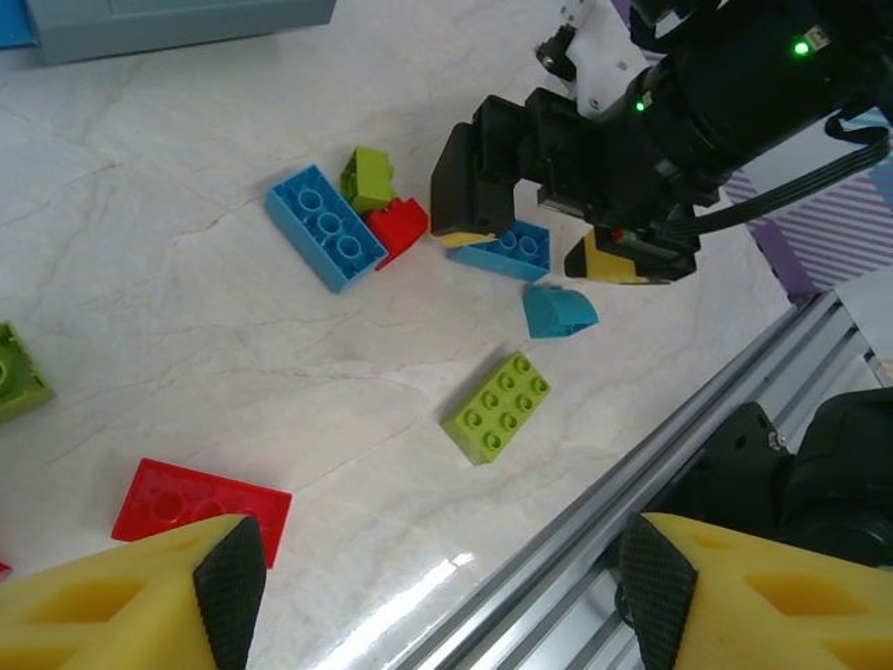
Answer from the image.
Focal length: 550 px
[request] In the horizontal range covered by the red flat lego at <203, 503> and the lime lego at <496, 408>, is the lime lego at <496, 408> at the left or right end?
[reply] right
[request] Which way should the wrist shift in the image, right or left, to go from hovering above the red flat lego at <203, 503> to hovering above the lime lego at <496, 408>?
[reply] right
